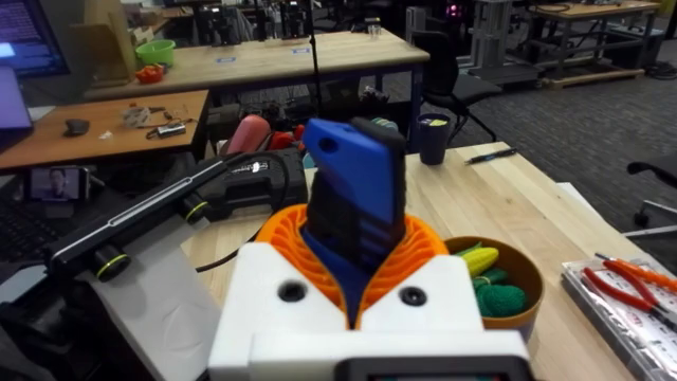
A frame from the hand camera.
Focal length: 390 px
The surface at (597, 31) lies at roughly 4.13 metres from the camera.
Depth-wise, of the surface at (55, 146) and the surface at (89, 198), the nearer is the surface at (89, 198).
The depth of the surface at (543, 150) is 2.63 metres.
Measured from the camera, the farther of the surface at (445, 105) and the surface at (500, 40) is the surface at (500, 40).
Along the camera's viewing axis, the surface at (35, 219) is 0.76 metres out.
The real-world distance between the surface at (543, 150) and the surface at (35, 219) is approximately 2.73 metres.
The direct distance between the surface at (500, 40) and the surface at (89, 198) works out to 3.96 metres.
